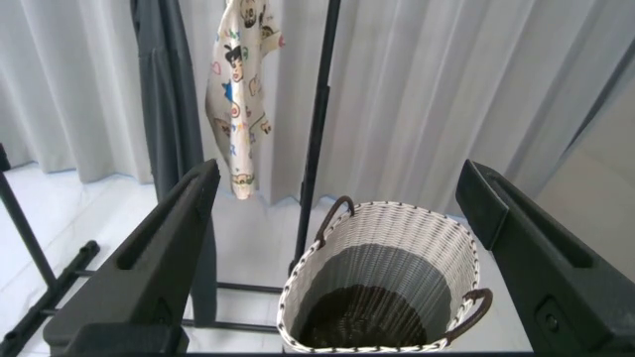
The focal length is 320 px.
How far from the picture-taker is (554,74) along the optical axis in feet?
4.000

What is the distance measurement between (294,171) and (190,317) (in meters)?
0.752

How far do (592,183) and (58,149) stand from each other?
2.107 meters

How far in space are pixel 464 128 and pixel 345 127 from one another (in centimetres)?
51.3

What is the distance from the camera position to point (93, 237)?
3.799 feet

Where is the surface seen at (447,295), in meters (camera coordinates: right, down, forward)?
(0.332, 0.292, 0.802)

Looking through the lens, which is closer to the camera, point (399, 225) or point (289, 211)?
point (399, 225)

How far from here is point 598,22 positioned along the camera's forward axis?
1103 millimetres

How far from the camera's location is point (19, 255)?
1.033 meters

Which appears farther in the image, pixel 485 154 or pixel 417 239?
pixel 485 154

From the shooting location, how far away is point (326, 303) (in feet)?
3.079

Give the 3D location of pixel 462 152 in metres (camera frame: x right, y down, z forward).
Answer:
(0.658, -0.120, 1.430)

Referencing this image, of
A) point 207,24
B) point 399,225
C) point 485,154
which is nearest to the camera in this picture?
point 399,225

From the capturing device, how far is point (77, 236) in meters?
1.151

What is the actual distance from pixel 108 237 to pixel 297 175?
787 millimetres

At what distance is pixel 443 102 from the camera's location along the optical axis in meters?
1.309

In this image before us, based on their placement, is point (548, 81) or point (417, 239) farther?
point (548, 81)

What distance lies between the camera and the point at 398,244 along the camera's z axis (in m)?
0.894

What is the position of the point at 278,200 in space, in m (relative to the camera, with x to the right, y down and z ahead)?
(-0.176, 0.103, 1.513)

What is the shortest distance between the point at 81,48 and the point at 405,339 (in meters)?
1.506

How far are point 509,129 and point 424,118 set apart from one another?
392 millimetres

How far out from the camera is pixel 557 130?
1313mm

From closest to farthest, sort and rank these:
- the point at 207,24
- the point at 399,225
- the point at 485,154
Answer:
the point at 399,225 → the point at 207,24 → the point at 485,154
